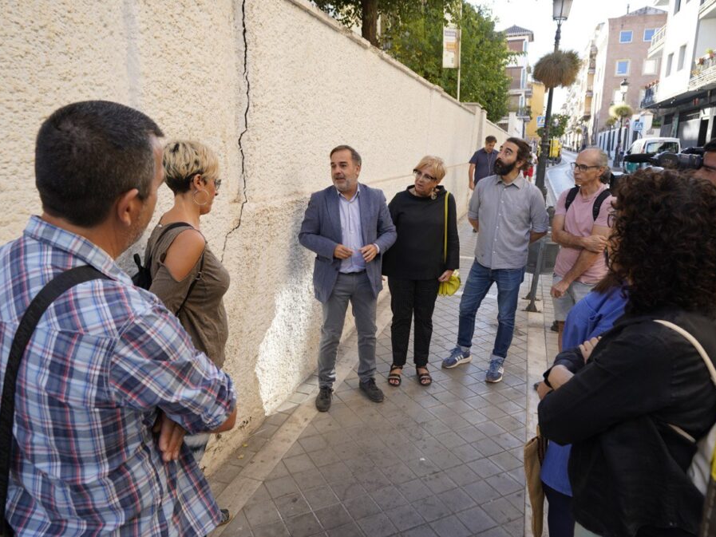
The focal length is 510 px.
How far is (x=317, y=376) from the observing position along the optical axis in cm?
448

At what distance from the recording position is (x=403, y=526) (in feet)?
8.85

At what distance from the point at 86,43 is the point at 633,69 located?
68.5 m

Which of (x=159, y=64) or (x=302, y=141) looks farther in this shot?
(x=302, y=141)

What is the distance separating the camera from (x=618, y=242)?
1596 mm

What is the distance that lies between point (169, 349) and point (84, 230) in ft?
1.04

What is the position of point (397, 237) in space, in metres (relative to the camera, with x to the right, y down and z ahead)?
(0.31, -0.25, 4.09)

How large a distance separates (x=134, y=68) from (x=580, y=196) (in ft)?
11.4

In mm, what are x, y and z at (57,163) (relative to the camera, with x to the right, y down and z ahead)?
(-616, -216, 1034)

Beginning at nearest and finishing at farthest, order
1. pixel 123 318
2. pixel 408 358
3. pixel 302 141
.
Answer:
pixel 123 318
pixel 302 141
pixel 408 358

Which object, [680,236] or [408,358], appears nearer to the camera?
[680,236]

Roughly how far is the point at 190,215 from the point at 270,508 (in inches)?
66.9

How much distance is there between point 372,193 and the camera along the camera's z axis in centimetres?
390

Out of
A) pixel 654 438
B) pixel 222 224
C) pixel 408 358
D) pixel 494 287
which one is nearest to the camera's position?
pixel 654 438

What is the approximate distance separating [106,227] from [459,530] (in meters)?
2.40

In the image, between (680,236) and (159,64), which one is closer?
(680,236)

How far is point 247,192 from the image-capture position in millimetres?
3215

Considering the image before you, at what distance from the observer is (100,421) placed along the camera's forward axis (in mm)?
1093

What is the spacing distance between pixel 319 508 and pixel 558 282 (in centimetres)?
270

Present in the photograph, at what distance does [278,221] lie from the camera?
3611 millimetres

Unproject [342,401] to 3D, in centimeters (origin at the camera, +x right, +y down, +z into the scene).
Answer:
(-12, 105, 399)

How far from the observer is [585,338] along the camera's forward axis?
6.40ft

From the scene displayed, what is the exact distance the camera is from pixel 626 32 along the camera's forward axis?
58653mm
